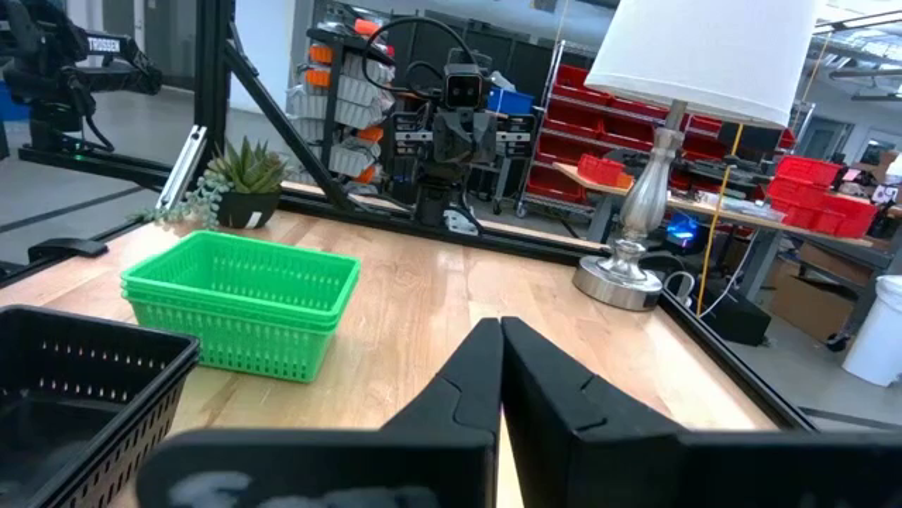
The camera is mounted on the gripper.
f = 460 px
TCP lateral offset to the black basket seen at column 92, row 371: Left 22.7 cm
fingers to the black basket forward along the gripper's pointing direction: 13.3 cm
Camera frame vertical offset sign from the tool axis for the black basket: Down
